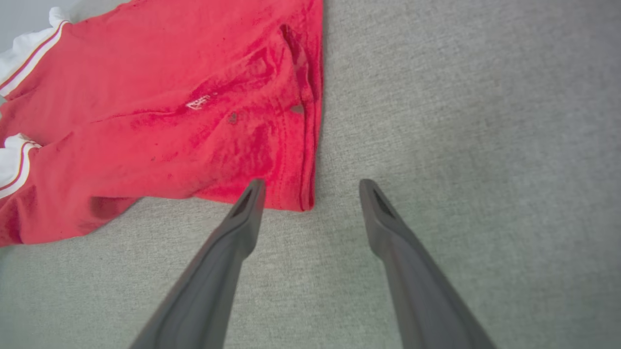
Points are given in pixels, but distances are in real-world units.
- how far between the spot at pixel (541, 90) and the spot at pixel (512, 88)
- Around 1.3 cm.
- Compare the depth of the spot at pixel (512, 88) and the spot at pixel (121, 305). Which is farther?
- The spot at pixel (121, 305).
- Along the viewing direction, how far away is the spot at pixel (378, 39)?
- Around 13.9 cm.
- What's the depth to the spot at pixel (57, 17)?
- Around 25.5 cm.
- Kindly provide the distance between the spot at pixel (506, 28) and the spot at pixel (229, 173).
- Around 16.9 cm.
